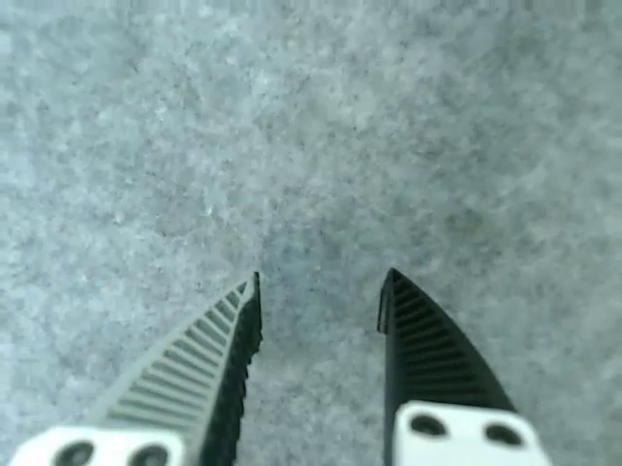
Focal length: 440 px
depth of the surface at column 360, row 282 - 15.1cm
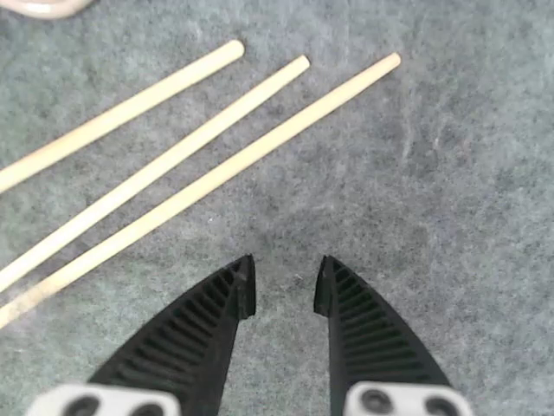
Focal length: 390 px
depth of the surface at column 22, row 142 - 12.9cm
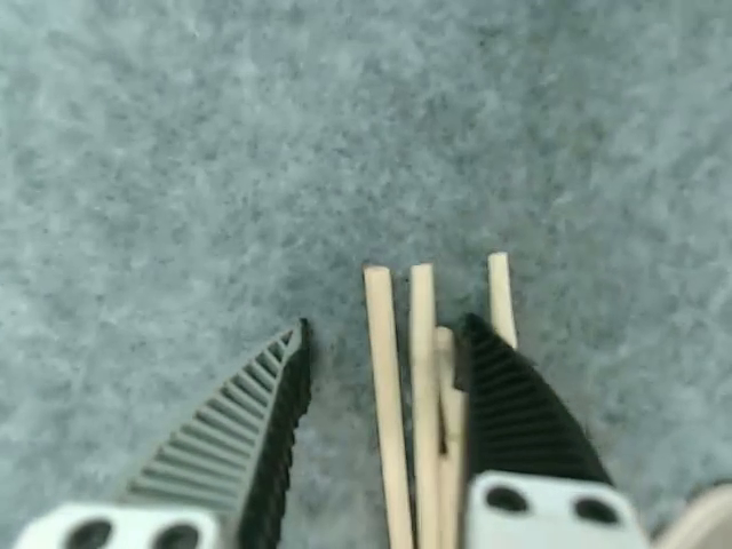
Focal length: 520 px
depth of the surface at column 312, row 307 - 12.8cm
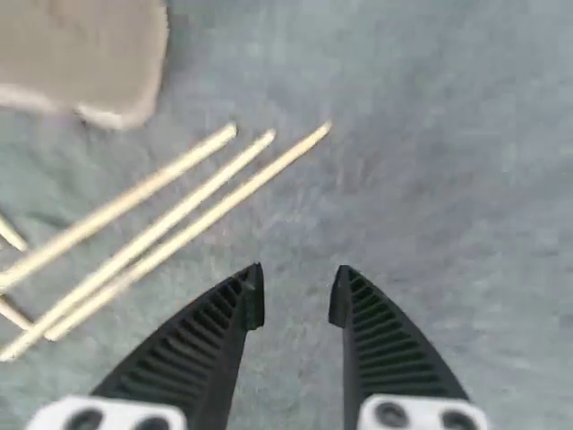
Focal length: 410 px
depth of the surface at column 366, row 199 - 22.6cm
